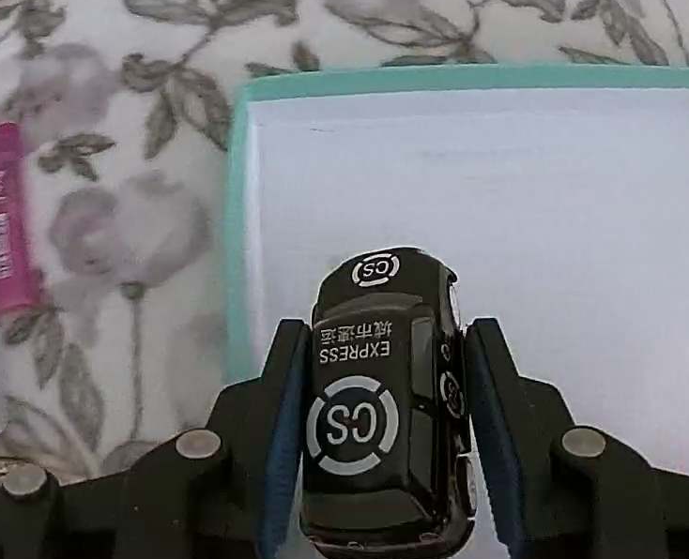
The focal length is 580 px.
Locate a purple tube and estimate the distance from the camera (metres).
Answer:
(6, 220), 0.204 metres

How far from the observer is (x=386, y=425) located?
0.101m

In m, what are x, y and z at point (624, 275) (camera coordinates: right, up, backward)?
(0.110, -0.001, -0.209)

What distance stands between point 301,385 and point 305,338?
0.013m

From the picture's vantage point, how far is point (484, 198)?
21.5 centimetres

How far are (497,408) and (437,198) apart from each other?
0.133 meters

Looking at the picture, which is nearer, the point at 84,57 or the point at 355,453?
the point at 355,453

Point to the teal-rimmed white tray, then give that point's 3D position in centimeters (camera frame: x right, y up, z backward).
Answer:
[574, 82], at (9.1, 7.7, -20.6)

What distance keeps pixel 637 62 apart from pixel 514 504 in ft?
0.776

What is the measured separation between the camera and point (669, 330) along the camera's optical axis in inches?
8.06

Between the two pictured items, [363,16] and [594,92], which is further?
[363,16]

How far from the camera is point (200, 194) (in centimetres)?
21.8

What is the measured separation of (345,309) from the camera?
0.121 m

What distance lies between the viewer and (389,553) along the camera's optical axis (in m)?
0.103

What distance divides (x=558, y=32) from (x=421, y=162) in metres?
0.099

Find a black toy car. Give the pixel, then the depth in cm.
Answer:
[381, 417], 10.2 cm

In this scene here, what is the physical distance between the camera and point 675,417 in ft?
0.648

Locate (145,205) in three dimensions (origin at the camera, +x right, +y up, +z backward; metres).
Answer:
(-0.078, 0.027, -0.217)

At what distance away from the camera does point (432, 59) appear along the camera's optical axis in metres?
0.233

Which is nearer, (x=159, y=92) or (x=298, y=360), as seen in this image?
(x=298, y=360)
